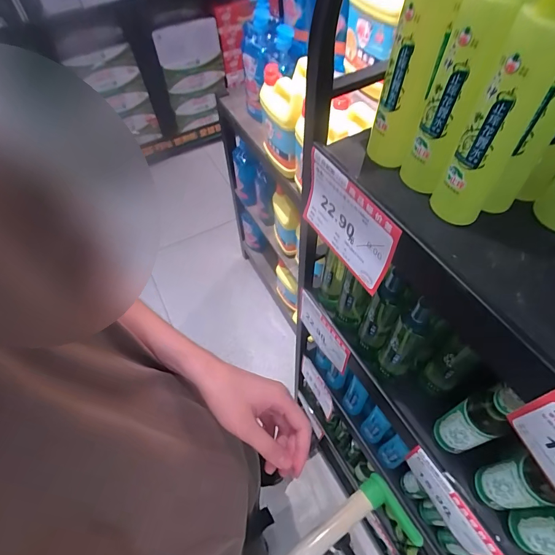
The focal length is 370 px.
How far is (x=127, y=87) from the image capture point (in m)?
1.817

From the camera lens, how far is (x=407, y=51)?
317 millimetres

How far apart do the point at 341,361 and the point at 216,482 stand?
0.319 meters

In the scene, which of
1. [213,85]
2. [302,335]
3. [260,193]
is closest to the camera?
[302,335]

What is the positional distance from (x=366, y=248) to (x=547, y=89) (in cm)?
19.2

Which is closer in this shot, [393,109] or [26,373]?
[26,373]

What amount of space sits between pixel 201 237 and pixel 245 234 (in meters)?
0.456

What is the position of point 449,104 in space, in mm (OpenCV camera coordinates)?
(145, -146, 308)

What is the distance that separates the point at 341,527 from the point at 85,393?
373mm

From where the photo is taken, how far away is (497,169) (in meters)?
0.315

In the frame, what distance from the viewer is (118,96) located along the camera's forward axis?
184.1 cm

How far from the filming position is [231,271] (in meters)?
1.802

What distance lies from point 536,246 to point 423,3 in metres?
0.228

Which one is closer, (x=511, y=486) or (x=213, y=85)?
(x=511, y=486)

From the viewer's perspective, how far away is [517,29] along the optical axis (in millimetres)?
242

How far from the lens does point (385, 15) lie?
0.606 m

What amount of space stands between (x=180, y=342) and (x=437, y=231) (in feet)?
0.920

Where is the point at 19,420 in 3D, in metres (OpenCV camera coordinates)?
(-0.138, 0.077, 0.196)

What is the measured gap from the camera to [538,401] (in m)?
0.267

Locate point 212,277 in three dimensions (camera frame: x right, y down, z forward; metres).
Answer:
(-0.335, 0.002, 1.888)

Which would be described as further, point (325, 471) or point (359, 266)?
point (325, 471)

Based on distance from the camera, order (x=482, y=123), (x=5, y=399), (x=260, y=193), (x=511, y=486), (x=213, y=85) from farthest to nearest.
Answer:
(x=213, y=85), (x=260, y=193), (x=511, y=486), (x=482, y=123), (x=5, y=399)

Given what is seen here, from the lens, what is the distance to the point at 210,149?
206.9cm
